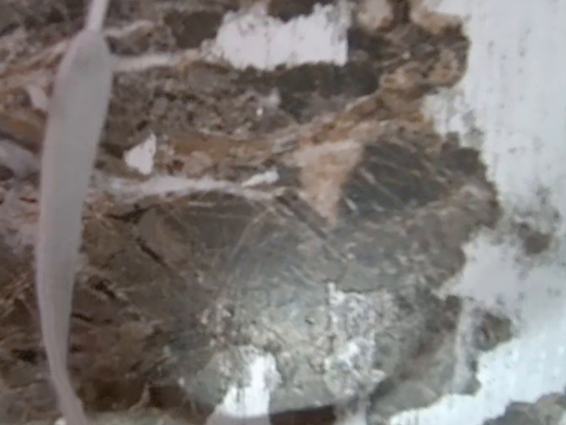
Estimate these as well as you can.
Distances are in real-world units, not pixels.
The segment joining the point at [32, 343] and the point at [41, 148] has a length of 0.037 meters.
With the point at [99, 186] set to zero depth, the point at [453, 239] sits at 0.024 meters.
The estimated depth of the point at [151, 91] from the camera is 0.098 meters.
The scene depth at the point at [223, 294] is 0.112 meters.
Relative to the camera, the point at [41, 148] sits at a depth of 0.095 meters.
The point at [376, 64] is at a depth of 0.109 meters.
